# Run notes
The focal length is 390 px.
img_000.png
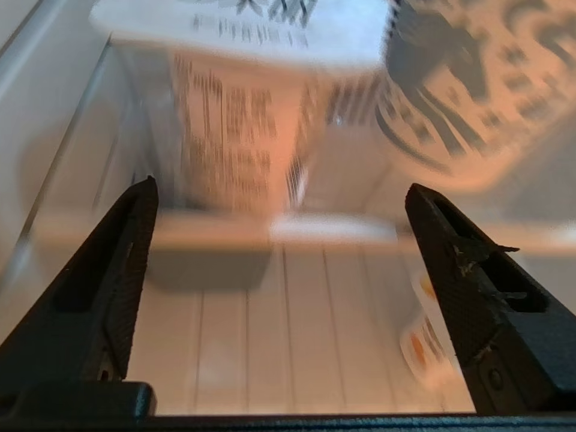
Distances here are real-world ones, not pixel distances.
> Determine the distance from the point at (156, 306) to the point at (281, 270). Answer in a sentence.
In the real scene, the point at (156, 306) and the point at (281, 270) are separated by 86 millimeters, point to point.
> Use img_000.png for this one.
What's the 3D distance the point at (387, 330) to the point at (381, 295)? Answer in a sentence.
The estimated distance from the point at (381, 295) to the point at (387, 330) is 24 millimeters.
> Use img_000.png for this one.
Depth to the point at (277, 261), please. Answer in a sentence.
From the lens, the point at (277, 261) is about 275 millimeters away.
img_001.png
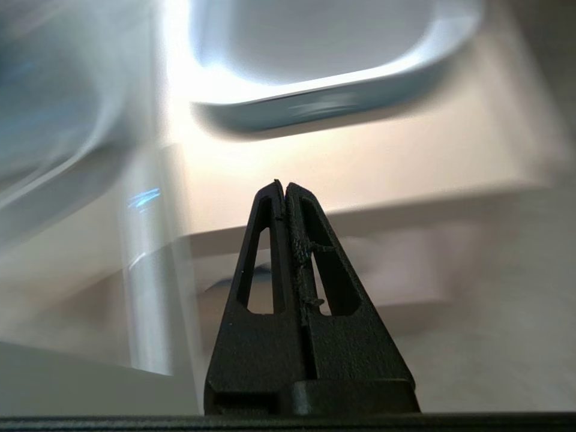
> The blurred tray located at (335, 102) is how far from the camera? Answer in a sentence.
The blurred tray located at (335, 102) appears at a camera distance of 460 millimeters.
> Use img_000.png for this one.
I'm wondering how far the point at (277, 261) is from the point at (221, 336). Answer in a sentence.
Between the point at (221, 336) and the point at (277, 261), the distance is 65 millimeters.
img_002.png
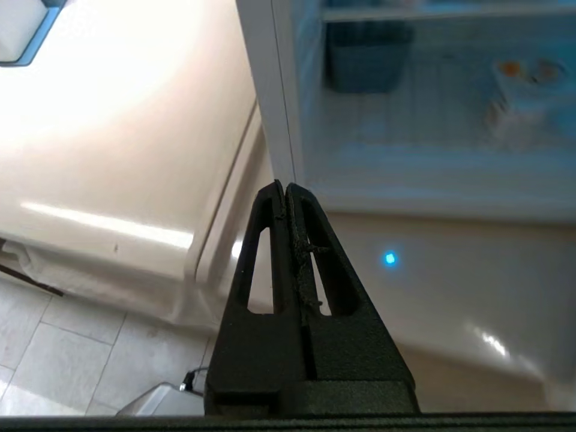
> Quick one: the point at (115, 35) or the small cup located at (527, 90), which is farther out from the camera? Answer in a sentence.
Seen from the camera, of the small cup located at (527, 90) and the point at (115, 35) the further one is the point at (115, 35).
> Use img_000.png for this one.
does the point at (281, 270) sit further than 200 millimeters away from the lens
yes
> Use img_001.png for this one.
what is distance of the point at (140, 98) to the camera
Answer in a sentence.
The point at (140, 98) has a depth from the camera of 560 millimeters.
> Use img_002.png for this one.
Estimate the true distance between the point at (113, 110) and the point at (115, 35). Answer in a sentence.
distance from the point at (113, 110) to the point at (115, 35) is roughly 184 millimeters
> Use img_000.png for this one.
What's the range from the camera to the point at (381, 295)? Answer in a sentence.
Measured from the camera, the point at (381, 295) is 269 millimeters away.
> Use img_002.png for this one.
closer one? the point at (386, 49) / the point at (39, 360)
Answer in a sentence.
Between the point at (386, 49) and the point at (39, 360), the lens is nearest to the point at (386, 49).
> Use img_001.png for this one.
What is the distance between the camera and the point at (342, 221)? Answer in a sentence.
The distance from the camera to the point at (342, 221) is 438 millimeters.
